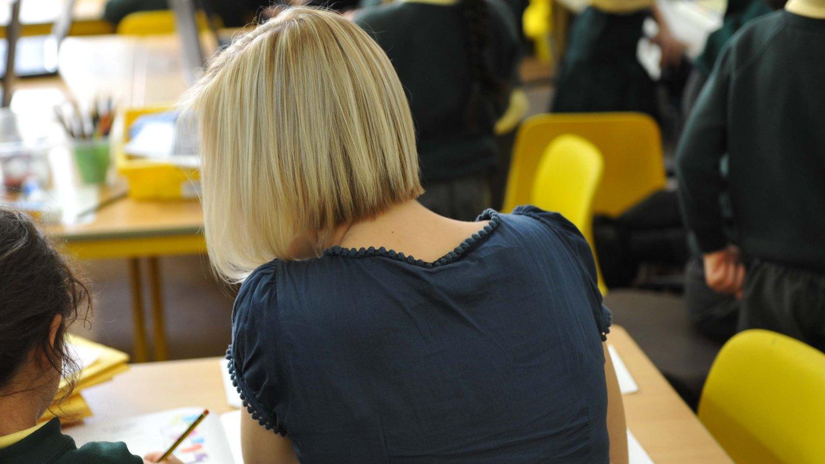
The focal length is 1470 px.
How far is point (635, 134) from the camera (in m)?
3.121
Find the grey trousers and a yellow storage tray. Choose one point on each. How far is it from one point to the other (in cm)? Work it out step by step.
Grey trousers: pixel (459, 197), depth: about 295.0 cm
Yellow storage tray: pixel (150, 169), depth: about 281.7 cm
Gap across the image: about 60.9 cm
Depth gap = 295.0 - 281.7 = 13.3 cm
Distance = sqrt(gap across the image^2 + depth gap^2) = sqrt(60.9^2 + 13.3^2) = 62.3 cm
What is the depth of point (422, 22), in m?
2.761
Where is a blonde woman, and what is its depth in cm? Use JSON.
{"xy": [406, 357], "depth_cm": 146.1}
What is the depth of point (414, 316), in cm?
146.5
